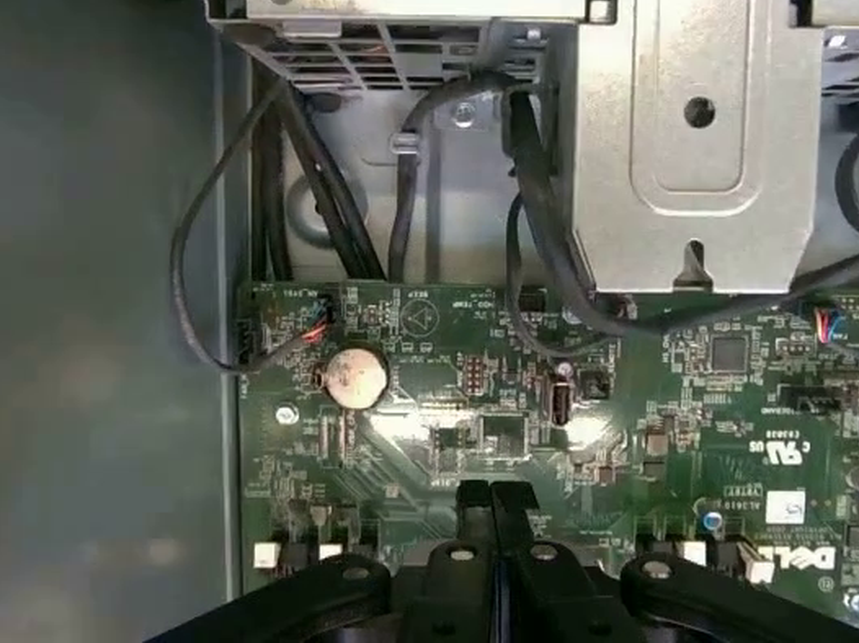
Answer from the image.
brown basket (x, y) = can't see any brown basket
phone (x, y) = not visible
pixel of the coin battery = 355,376
